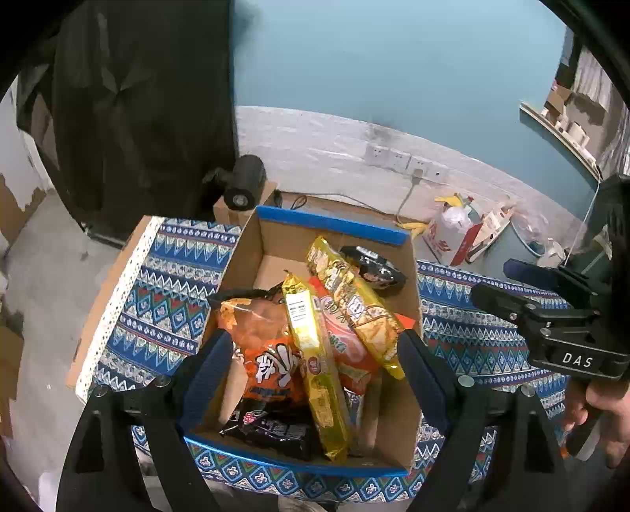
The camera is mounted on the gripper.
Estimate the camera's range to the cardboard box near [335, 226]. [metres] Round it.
Somewhere near 0.33 metres.
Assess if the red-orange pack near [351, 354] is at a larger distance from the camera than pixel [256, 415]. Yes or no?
Yes
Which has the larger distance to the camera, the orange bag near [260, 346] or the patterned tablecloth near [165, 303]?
The more distant is the patterned tablecloth.
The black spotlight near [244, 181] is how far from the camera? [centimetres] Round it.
Roughly 78 centimetres.
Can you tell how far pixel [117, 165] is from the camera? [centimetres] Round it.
It's roughly 39 centimetres from the lens.
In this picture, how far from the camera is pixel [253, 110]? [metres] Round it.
Looks like 0.73 metres.
